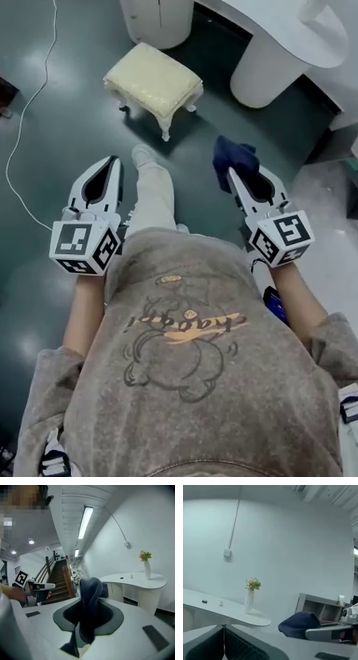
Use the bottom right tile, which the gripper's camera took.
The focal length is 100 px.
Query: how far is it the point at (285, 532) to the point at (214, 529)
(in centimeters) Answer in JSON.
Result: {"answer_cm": 97.8}
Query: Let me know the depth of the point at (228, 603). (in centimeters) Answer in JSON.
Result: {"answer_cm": 103.8}
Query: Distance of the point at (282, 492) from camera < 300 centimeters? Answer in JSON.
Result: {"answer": true}
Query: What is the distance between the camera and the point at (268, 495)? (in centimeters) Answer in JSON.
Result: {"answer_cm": 148.0}
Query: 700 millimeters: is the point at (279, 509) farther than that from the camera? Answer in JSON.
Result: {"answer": true}
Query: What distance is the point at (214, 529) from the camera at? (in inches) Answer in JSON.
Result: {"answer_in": 48.1}
